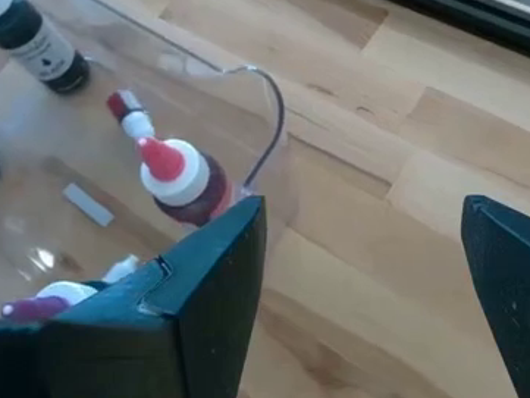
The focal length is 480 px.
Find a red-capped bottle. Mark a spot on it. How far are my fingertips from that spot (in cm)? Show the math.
Where the fingertips would meet: pixel (377, 223), depth ≈ 10.9 cm
Red-capped bottle: pixel (182, 176), depth ≈ 19.1 cm
Forward = object depth − fingertip depth = 19.1 − 10.9 = 8.2 cm
Right of the fingertips ≈ -7.0 cm
Down from the fingertips ≈ -0.4 cm
Total distance = √(forward² + right² + down²) = √(8.2² + (-7.0)² + (-0.4)²) = 10.8 cm
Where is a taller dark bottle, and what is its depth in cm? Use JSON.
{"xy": [3, 15], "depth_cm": 28.7}
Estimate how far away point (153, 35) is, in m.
0.376
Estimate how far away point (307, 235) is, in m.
0.294
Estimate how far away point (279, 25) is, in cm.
36.7
